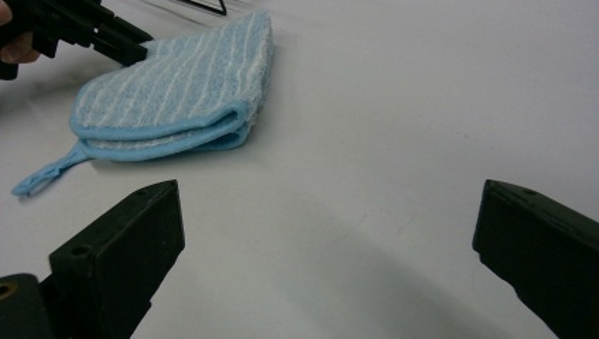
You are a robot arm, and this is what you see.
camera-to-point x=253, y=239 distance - 16 cm.
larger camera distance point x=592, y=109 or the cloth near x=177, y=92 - The cloth near x=177, y=92.
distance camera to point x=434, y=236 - 15 cm.
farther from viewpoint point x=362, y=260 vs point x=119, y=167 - Point x=119, y=167.
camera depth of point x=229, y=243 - 16 cm.
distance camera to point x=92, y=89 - 24 cm.
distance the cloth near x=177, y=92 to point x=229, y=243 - 12 cm.
